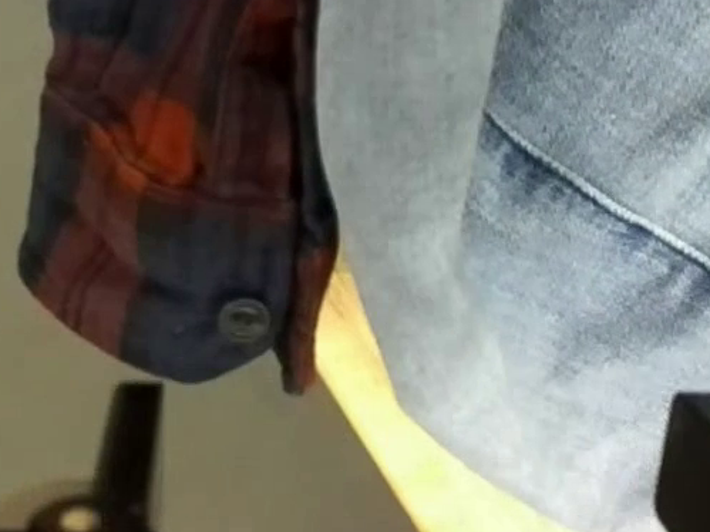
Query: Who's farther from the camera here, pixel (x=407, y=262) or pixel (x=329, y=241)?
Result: pixel (x=329, y=241)
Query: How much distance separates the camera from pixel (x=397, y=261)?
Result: 21.3 cm
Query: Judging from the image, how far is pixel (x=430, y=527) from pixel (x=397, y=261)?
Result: 17.4 cm
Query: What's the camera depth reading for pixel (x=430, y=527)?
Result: 36.0 cm
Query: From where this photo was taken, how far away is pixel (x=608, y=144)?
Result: 25.1 cm
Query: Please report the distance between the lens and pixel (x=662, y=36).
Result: 24.5 cm
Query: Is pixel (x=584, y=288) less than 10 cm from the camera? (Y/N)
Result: N
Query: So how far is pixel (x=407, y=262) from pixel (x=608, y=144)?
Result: 6.6 cm
